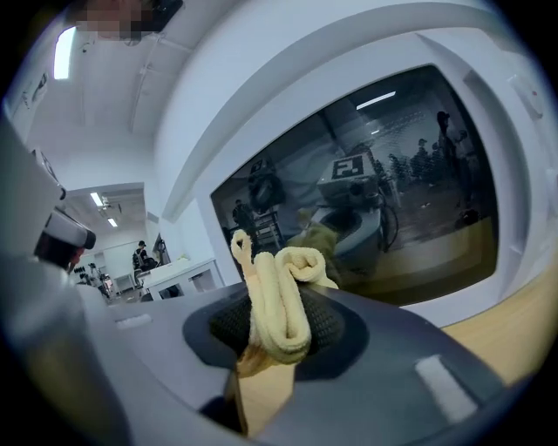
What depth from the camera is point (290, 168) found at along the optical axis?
10.7 cm

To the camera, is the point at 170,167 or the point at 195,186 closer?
the point at 195,186

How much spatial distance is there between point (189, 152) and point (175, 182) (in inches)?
15.69

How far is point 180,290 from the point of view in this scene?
1.461 m

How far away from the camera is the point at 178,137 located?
81.3cm

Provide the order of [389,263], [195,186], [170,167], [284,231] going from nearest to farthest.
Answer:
[389,263]
[284,231]
[195,186]
[170,167]

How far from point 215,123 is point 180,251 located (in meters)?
1.784

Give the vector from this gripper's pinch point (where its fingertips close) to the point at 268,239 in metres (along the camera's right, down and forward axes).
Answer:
(-0.005, -0.031, 0.032)

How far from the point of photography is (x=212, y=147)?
754 mm

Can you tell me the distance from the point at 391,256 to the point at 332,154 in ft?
0.290

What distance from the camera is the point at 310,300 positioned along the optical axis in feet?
0.243

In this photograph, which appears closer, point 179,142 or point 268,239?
point 268,239

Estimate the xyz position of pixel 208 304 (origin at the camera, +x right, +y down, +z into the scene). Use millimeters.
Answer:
(-36, 43, 55)

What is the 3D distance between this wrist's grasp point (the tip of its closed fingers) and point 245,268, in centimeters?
3.2

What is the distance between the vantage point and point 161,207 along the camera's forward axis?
4.595ft

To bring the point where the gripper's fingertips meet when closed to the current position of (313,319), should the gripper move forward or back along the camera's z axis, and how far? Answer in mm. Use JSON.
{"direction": "back", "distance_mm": 35}

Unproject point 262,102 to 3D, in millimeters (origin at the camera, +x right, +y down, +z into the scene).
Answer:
(-86, -589, 537)

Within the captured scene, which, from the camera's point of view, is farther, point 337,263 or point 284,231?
point 284,231

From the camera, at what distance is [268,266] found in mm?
85

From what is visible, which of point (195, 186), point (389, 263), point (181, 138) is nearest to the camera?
point (389, 263)

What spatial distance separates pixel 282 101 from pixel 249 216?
0.385 ft

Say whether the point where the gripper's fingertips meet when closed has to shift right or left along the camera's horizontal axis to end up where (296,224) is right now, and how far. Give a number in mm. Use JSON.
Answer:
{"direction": "right", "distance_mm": 22}

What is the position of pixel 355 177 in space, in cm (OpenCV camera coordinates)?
(5.4, -2.9, 8.4)

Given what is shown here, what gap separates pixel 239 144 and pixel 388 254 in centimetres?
16.8

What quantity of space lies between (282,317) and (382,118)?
0.147 metres

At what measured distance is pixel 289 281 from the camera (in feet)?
0.269

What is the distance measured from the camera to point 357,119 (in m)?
0.071
